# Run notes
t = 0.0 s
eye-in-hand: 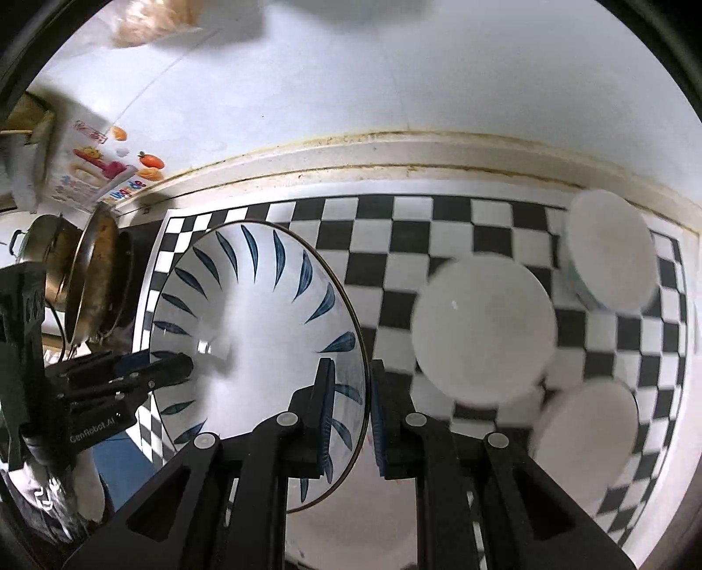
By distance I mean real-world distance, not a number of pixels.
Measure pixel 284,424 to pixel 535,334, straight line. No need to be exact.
Straight line: 18 centimetres.
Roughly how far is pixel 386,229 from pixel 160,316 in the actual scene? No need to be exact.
About 24 centimetres.
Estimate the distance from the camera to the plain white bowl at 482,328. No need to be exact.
About 18 centimetres.
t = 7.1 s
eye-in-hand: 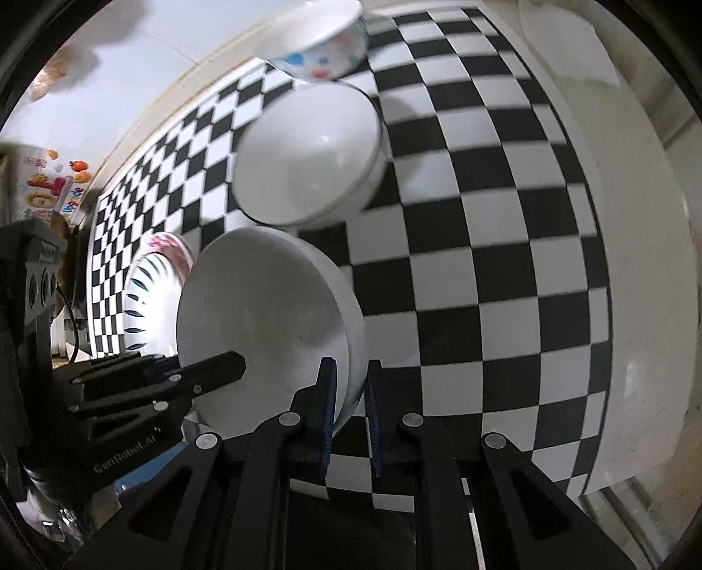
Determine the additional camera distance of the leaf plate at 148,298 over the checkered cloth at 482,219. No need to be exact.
About 11 centimetres.
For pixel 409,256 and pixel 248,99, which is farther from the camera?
Pixel 248,99.
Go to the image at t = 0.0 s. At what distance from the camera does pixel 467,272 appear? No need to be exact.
19 centimetres from the camera.
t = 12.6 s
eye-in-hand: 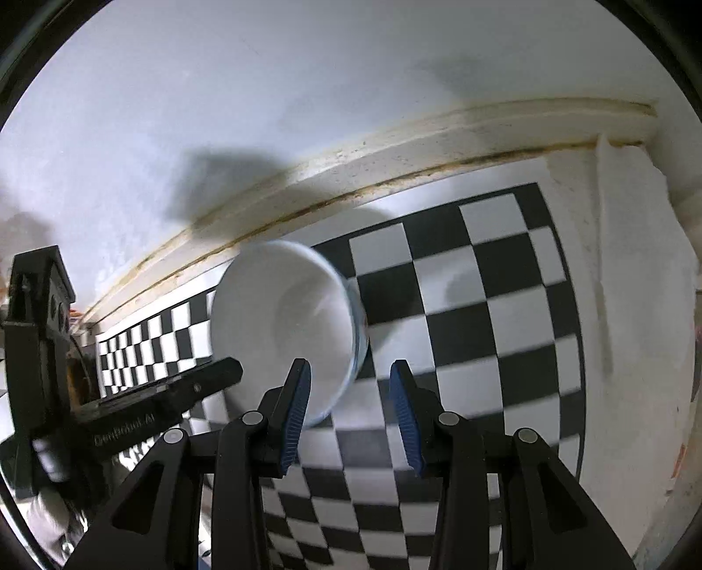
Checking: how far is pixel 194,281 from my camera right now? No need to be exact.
Roughly 27 centimetres.
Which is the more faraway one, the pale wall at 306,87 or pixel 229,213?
pixel 229,213
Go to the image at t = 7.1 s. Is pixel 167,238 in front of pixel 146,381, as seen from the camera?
nope
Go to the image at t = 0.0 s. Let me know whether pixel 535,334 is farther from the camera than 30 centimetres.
nope
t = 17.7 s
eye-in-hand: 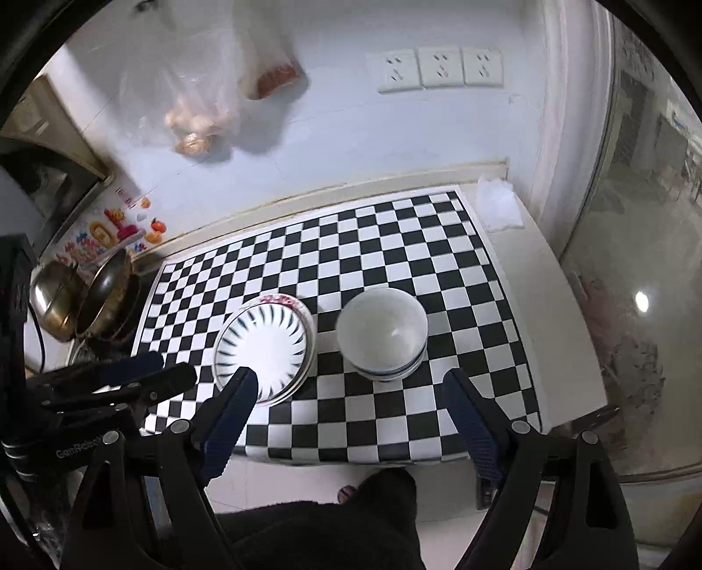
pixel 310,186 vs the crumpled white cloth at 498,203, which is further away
Pixel 310,186 is deeper.
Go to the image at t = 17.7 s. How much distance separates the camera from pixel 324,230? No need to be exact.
It's roughly 61 centimetres from the lens.
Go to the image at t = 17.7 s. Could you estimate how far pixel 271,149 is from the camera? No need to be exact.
Roughly 52 centimetres from the viewpoint.
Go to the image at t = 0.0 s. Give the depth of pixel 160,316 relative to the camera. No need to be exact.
Pixel 160,316 sits about 18 centimetres away.
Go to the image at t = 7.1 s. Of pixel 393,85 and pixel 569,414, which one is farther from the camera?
Probably pixel 393,85.
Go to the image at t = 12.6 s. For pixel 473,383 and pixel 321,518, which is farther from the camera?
I'd go with pixel 321,518.
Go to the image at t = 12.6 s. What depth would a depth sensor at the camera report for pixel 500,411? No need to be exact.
It's about 15 centimetres away.
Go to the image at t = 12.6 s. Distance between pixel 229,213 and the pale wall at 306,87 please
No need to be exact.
Roughly 12 centimetres in a straight line.
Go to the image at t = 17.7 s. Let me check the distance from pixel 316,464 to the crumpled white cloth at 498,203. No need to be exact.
roughly 60 centimetres
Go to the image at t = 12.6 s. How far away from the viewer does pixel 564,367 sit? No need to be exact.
Roughly 13 centimetres.
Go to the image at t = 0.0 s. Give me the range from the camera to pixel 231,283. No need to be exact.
Around 17 centimetres.
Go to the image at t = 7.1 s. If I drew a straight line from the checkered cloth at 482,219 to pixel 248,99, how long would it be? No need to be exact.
Roughly 31 centimetres.
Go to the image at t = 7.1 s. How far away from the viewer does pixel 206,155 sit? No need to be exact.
About 27 centimetres from the camera.
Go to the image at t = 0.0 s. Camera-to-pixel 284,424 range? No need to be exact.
Approximately 7 centimetres.
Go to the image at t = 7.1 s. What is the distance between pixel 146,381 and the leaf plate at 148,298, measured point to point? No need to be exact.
Somewhere around 19 centimetres.
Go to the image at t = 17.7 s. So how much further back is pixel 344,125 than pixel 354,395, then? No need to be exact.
About 9 centimetres.
